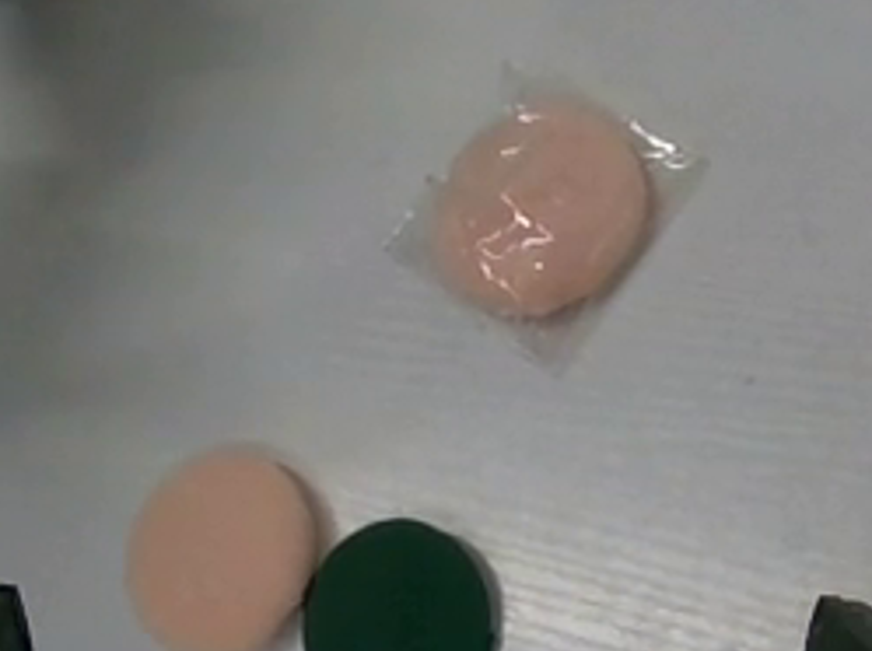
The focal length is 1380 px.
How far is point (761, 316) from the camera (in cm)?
33.9
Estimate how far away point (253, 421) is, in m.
0.388
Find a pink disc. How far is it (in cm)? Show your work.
Pixel: (544, 204)
Endpoints: (434, 264), (641, 161)
Span in pixels = sqrt((641 - 434)^2 + (264 - 161)^2) = 231 px
True span: about 6.1 cm
Distance = focal length * true span / span in pixels = 1380 * 6.1 / 231 = 36.4 cm
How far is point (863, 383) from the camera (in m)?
0.326
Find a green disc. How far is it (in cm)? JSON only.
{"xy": [404, 631], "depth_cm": 34.8}
